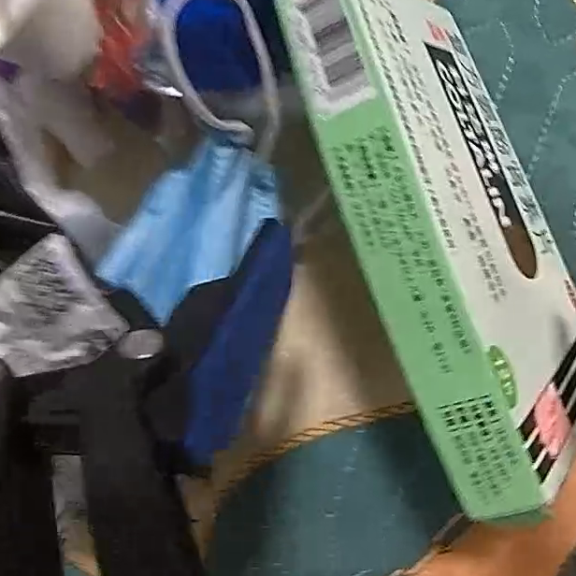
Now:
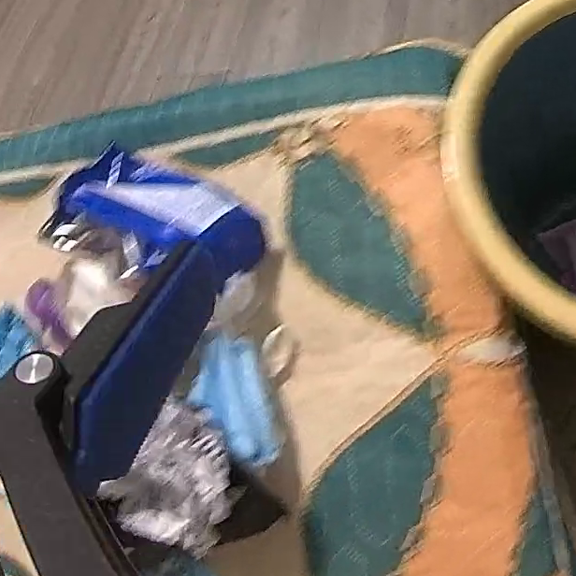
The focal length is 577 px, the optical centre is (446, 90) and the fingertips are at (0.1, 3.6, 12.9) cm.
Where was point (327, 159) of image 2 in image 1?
out of view
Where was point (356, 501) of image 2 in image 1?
[334, 508]
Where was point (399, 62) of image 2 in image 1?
out of view
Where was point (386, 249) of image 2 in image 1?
out of view
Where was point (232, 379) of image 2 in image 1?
[225, 232]
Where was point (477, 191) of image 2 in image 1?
out of view
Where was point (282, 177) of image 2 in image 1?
out of view
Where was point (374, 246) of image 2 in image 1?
[561, 121]
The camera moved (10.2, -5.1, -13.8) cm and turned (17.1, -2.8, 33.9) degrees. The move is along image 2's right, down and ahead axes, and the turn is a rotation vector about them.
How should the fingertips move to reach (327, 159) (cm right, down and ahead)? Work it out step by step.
In image 1: out of view, so can't triangulate
Depth by eye ≈ 35.0 cm
Right of the camera = (x - centre x) × depth / focal length = (327 - 446) × 35.0 / 577 = -7.2 cm
Down from the camera = (y - centre y) × depth / focal length = (159 - 90) × 35.0 / 577 = 4.2 cm
Offset = (right, down, depth) - fingertips = (-7.2, 4.2, 35.0) - (0.1, 3.6, 12.9) = (-7.3, 0.6, 22.1) cm
Would the fingertips close on that exact spot? no
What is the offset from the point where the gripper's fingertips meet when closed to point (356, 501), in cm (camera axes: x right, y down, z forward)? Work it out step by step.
In image 1: (334, 508)
Lens distortion: too large to triangulate
Depth by eye ≈ 23.1 cm
Right of the camera ≈ -4.5 cm
Down from the camera ≈ 20.5 cm
Offset = (right, down, depth) - fingertips = (-4.5, 20.5, 23.1) - (0.1, 3.6, 12.9) = (-4.6, 16.9, 10.2) cm
Would the fingertips close on that exact spot? no
